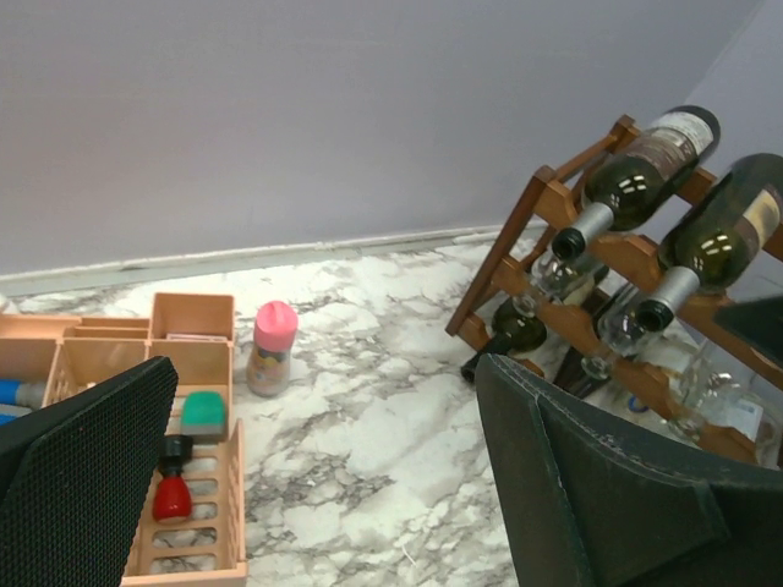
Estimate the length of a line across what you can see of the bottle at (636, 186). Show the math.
Real size ≈ 6.5 cm
Endpoints: (611, 160), (657, 207)
Size in pixels = sqrt((657 - 611)^2 + (207 - 160)^2) = 66 px
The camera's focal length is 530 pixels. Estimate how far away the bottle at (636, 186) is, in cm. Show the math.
Depth = focal length * real size / size in pixels = 530 * 6.5 / 66 = 52.2 cm
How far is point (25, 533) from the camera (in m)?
0.08
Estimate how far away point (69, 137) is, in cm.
53.2
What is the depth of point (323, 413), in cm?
60.7
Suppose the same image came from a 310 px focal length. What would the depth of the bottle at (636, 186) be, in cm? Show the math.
Depth = focal length * real size / size in pixels = 310 * 6.5 / 66 = 30.5 cm
